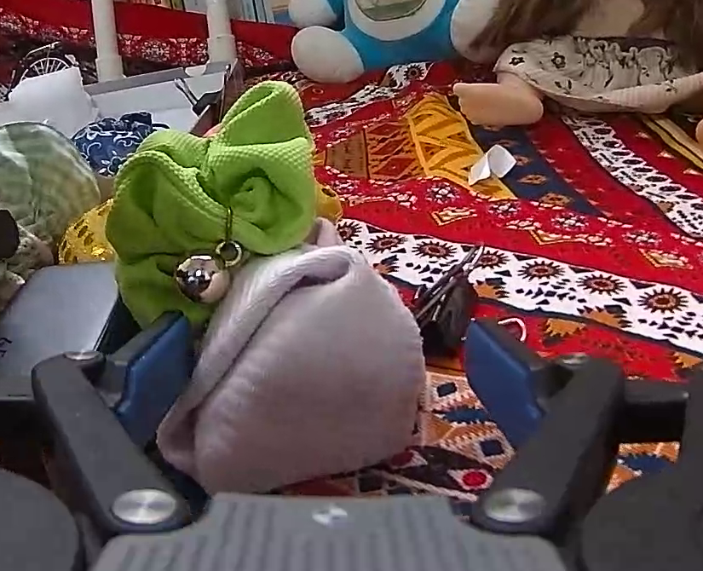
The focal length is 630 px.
- Let me know the depth of the spot at pixel column 323, row 377.
- 5.8 inches.
- Let me know the depth of the spot at pixel column 423, row 46.
- 18.0 inches.
- Let me know the depth of the spot at pixel column 452, row 493.
- 6.0 inches.
- Let me know the depth of the spot at pixel column 639, row 332.
- 7.4 inches.
- Let me know the depth of the spot at pixel column 27, row 60.
- 20.7 inches.
- Let me know the depth of the spot at pixel column 652, row 177.
- 11.0 inches.
- In this picture, how far from the camera is the spot at pixel column 411, row 43?
- 18.0 inches.
